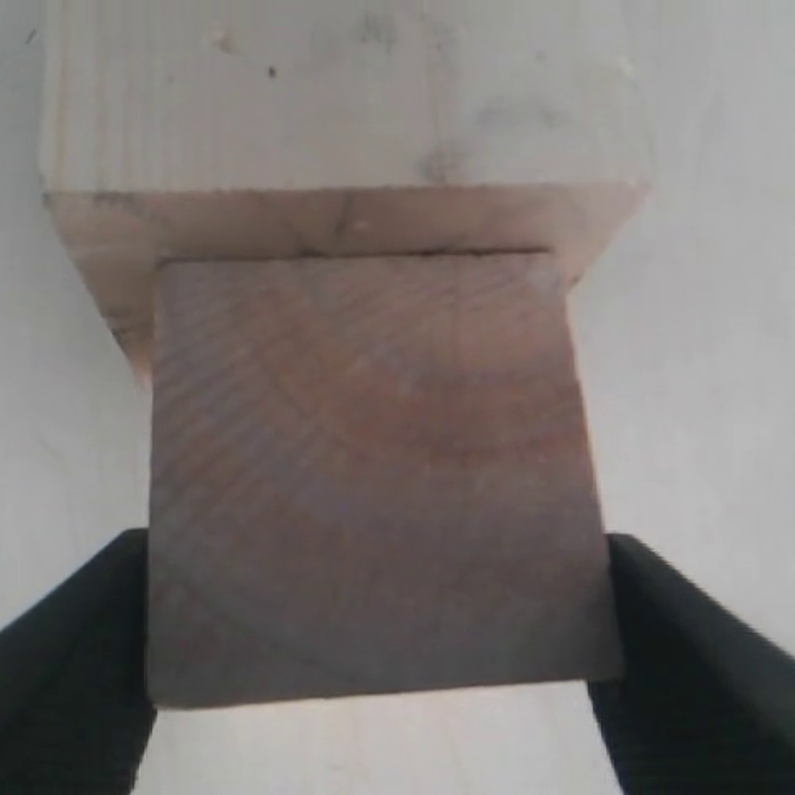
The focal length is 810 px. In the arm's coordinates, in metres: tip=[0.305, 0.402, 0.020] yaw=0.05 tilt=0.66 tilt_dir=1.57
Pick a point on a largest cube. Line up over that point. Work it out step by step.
Largest cube: at (346, 116)
Going straight down, the gripper lands at: (371, 582)
Error right in the image ≈ -0.006 m
Error up in the image ≈ 0.051 m
Image right, in the arm's axes = (cos(yaw), sin(yaw)) = (cos(0.05), sin(0.05)) = (0.999, 0.050)
Image up, in the arm's axes = (-sin(yaw), cos(yaw)) = (-0.050, 0.999)
Move = error right · image right + error up · image up = -0.006 · (0.999, 0.050) + 0.051 · (-0.050, 0.999) = (-0.009, 0.051) m
Target = tip + move = (0.305, 0.402) + (-0.009, 0.051) = (0.296, 0.453) m
Distance to move = √((-0.009)² + 0.051²) = 0.052 m
Lined up to begin with (within 0.02 m)? 0.052 ≥ 0.02, so no
